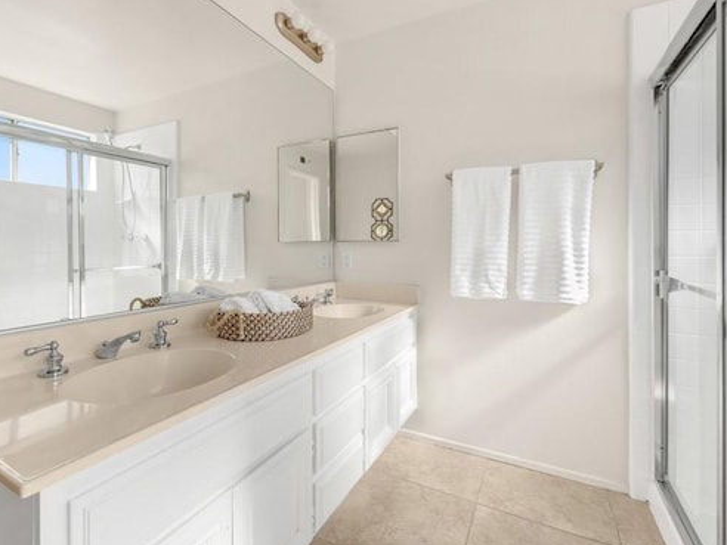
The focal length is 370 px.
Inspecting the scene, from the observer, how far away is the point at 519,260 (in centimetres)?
182

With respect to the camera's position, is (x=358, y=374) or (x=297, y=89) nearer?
(x=358, y=374)

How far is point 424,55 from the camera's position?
208 cm

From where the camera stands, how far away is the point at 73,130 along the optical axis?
98cm

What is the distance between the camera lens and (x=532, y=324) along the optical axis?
1939mm

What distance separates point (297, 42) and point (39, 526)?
2.16 meters

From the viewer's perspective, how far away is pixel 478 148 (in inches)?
78.2

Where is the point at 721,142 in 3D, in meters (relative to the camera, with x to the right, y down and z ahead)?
(0.99, -0.37, 1.15)

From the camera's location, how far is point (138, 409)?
694 mm

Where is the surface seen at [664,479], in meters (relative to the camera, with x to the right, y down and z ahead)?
(1.24, 0.86, 1.72)

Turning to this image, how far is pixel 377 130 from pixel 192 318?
4.93ft

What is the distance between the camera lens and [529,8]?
188 cm

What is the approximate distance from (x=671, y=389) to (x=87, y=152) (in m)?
2.33

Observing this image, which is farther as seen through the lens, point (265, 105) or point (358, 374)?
point (265, 105)

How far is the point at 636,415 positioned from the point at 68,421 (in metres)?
2.09

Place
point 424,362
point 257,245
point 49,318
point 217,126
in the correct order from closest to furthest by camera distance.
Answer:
point 49,318
point 217,126
point 257,245
point 424,362

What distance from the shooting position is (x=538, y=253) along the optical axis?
180 centimetres

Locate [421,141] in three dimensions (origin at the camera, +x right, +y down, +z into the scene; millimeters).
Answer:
(311, -738, 2100)

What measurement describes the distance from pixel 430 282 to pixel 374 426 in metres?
0.84

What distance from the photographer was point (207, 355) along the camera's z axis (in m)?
1.12

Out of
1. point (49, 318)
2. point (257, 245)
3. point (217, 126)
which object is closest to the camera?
point (49, 318)

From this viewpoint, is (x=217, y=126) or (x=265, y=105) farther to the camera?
(x=265, y=105)

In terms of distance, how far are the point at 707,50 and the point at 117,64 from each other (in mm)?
1943
